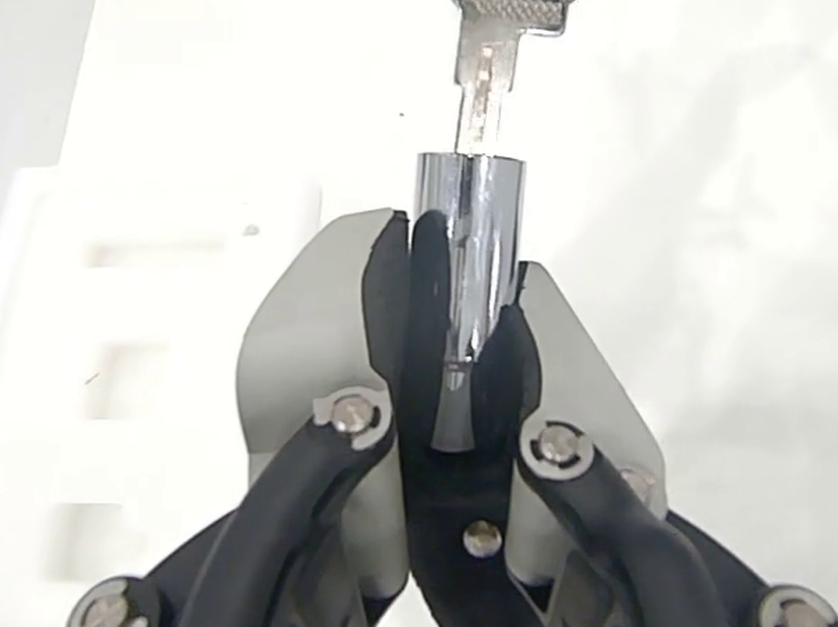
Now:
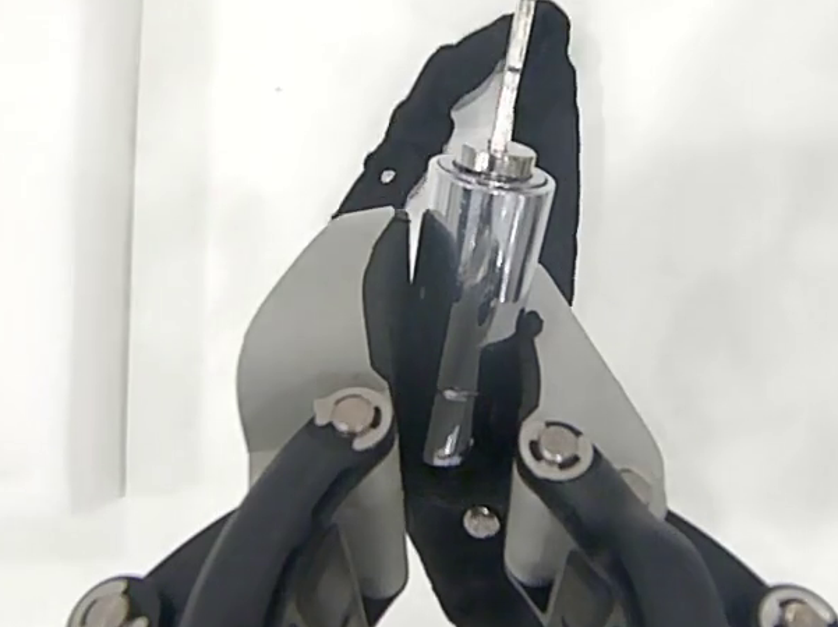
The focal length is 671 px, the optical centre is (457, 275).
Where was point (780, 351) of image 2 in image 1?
[815, 558]
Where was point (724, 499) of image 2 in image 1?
out of view
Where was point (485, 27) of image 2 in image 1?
hidden
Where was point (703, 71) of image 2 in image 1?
[726, 329]
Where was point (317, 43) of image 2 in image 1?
hidden
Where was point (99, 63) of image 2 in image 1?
hidden
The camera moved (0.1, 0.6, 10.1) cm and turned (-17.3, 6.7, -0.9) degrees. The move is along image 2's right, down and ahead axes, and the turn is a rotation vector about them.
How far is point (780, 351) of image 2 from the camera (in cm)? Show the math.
Same point in image 1: (815, 558)
Lens distortion: too large to triangulate
Depth ≈ 29.4 cm
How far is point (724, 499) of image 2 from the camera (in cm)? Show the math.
Same point in image 1: out of view, so can't triangulate
Depth ≈ 28.8 cm
